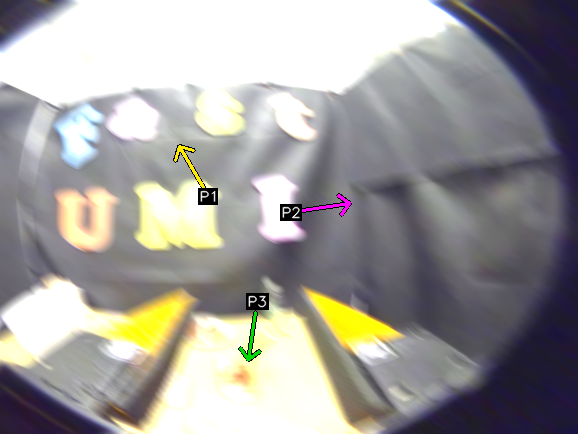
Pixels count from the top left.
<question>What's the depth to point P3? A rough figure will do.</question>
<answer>37 cm.</answer>
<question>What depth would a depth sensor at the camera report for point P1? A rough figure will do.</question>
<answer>85 cm.</answer>
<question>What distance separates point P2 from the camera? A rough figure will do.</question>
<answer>107 cm.</answer>
